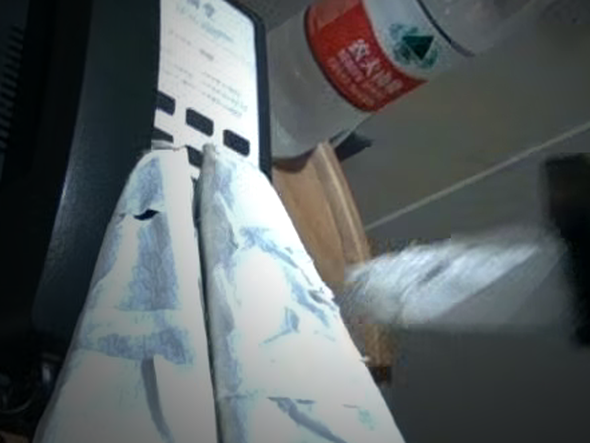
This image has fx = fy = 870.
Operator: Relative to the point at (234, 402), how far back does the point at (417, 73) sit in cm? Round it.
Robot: Approx. 35 cm
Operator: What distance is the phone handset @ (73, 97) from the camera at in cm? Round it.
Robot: Approx. 26 cm
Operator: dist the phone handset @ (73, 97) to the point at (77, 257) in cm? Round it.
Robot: Approx. 5 cm
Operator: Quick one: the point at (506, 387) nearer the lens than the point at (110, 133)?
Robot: No
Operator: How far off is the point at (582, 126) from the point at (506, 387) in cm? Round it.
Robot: Approx. 32 cm
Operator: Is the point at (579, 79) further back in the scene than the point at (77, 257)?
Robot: Yes
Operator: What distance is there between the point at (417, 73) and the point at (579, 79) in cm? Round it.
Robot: Approx. 63 cm
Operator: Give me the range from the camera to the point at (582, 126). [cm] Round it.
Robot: Approx. 112 cm
